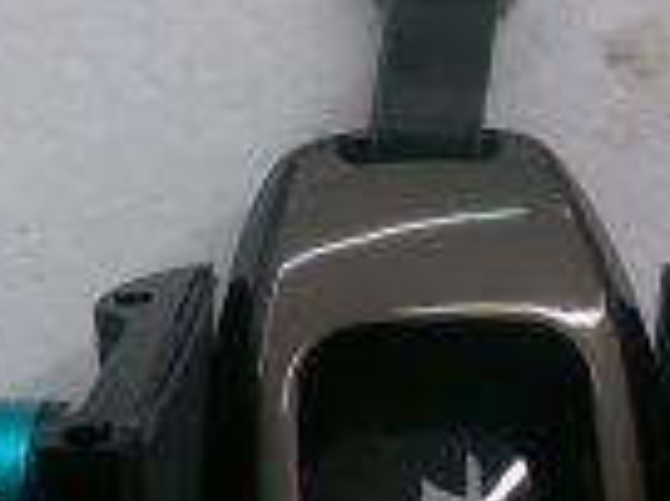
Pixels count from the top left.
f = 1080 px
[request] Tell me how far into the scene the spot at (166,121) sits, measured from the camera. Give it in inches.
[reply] 5.0 inches.
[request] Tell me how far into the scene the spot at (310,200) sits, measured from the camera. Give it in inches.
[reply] 4.0 inches.
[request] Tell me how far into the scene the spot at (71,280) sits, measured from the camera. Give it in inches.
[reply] 4.6 inches.
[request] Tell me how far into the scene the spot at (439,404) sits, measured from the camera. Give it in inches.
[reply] 3.6 inches.
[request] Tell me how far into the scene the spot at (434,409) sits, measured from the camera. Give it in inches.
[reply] 3.6 inches.
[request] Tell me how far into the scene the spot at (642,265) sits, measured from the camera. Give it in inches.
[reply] 4.7 inches.
